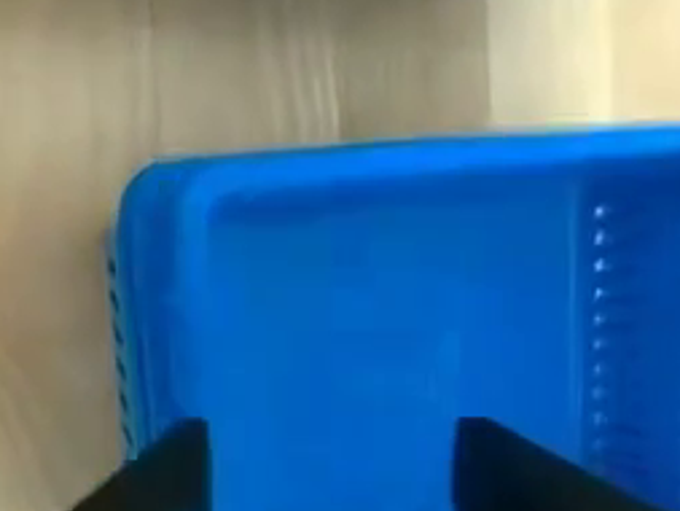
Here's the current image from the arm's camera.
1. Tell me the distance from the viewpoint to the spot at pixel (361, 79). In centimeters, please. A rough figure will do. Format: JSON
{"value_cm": 21}
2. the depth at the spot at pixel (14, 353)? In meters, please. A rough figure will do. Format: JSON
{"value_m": 0.18}
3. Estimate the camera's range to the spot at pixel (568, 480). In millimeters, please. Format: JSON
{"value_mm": 87}
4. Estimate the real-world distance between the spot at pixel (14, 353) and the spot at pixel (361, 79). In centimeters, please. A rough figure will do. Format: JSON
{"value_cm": 10}
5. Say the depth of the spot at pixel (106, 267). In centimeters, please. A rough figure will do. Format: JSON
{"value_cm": 19}
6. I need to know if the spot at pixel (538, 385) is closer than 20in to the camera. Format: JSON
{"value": true}
